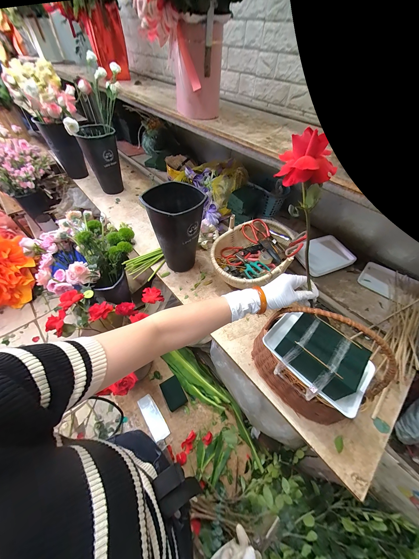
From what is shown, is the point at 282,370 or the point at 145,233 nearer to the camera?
the point at 282,370

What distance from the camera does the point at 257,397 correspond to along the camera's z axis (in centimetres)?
70.3

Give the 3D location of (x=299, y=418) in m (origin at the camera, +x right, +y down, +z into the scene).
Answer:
(0.238, 0.365, 0.515)

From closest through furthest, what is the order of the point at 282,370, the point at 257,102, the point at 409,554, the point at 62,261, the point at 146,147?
1. the point at 282,370
2. the point at 409,554
3. the point at 257,102
4. the point at 62,261
5. the point at 146,147

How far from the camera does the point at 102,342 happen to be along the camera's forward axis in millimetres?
246

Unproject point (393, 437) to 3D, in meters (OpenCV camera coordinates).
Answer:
(0.760, 0.650, 0.806)

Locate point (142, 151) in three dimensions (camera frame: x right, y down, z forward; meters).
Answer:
(-0.548, -1.043, 1.598)

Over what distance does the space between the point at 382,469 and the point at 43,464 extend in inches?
34.09

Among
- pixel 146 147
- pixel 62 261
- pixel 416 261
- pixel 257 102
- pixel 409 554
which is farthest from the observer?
pixel 146 147

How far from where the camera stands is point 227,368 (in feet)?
2.377

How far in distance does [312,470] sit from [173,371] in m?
0.609

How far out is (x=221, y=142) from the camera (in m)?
0.745

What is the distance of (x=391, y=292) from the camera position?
0.767 meters

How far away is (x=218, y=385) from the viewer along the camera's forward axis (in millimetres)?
885

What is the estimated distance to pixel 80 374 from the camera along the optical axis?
20.5cm

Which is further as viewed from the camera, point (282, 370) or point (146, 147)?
point (146, 147)

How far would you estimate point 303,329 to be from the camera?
44.5 centimetres

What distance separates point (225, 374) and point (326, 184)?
69.7cm

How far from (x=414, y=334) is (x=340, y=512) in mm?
594

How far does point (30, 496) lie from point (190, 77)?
1037 millimetres

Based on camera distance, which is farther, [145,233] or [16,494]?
[145,233]

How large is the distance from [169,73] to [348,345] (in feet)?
6.329

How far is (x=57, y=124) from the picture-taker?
111.9cm
